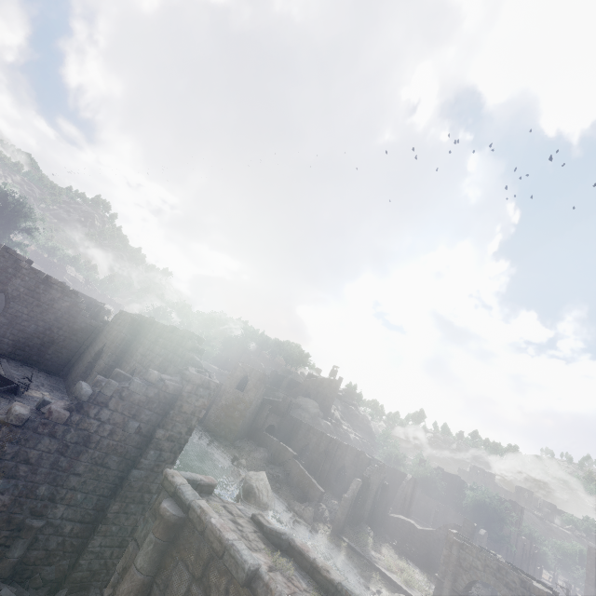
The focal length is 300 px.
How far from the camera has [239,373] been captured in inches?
1959

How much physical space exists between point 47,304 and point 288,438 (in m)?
42.9

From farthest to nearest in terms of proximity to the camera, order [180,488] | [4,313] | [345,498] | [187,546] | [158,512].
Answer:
[345,498], [4,313], [180,488], [158,512], [187,546]

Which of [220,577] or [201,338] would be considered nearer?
[220,577]

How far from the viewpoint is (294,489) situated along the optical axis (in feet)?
125

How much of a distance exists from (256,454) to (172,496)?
40.1 metres

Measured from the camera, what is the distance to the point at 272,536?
24.0ft

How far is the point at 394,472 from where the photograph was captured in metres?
50.4

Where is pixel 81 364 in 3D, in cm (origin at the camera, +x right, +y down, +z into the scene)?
(-1681, 517, 2314)

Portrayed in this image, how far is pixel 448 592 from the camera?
25.2m

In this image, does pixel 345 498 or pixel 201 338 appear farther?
pixel 345 498

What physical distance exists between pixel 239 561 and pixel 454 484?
8605 cm

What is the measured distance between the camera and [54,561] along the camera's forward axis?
9219 mm

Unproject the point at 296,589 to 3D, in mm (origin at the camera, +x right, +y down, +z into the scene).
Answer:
(-28, 5753, 5891)

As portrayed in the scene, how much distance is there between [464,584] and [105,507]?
100.0 feet

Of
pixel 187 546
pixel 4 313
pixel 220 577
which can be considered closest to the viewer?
pixel 220 577

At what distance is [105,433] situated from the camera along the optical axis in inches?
392

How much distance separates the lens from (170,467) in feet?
36.3

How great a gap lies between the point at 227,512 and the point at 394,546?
40.4 m

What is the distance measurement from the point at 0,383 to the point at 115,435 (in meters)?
11.8

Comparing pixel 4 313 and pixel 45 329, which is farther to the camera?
pixel 45 329

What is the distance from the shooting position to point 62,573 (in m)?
9.33

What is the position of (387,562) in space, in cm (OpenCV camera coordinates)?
(891, 2626, 2953)
